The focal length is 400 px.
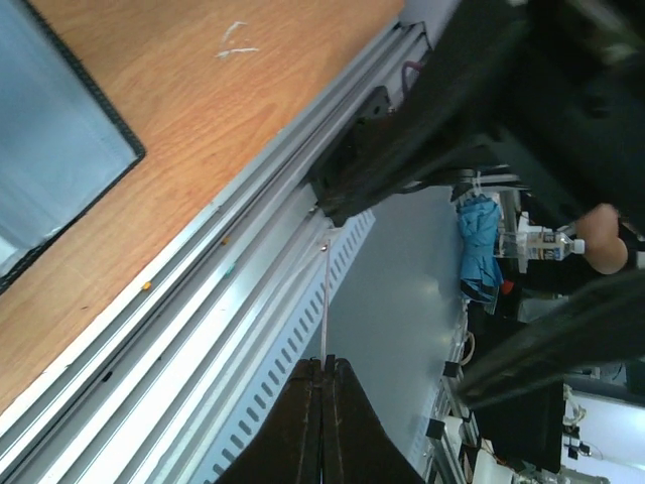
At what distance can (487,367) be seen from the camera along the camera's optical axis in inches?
4.31

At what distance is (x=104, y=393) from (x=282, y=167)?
209mm

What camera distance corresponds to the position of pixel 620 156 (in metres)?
0.11

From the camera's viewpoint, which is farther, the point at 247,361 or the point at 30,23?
the point at 247,361

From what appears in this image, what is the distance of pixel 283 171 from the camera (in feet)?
1.11

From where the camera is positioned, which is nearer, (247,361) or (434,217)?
(247,361)

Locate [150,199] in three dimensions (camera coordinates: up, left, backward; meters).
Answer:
(0.024, 0.102, -0.237)

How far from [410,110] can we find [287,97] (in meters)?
0.25

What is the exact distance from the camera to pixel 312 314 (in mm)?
371

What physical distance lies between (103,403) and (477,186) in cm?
71.4

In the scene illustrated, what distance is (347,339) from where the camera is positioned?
424 millimetres

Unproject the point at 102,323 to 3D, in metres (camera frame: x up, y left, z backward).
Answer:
(-0.046, 0.119, -0.215)

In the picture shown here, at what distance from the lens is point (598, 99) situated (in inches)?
4.16

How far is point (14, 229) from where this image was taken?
0.17 metres

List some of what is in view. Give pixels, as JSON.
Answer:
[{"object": "card", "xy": [328, 304]}]

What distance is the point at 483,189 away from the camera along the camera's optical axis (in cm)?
76.5

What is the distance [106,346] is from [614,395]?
384.5 cm

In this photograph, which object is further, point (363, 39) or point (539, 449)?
point (539, 449)
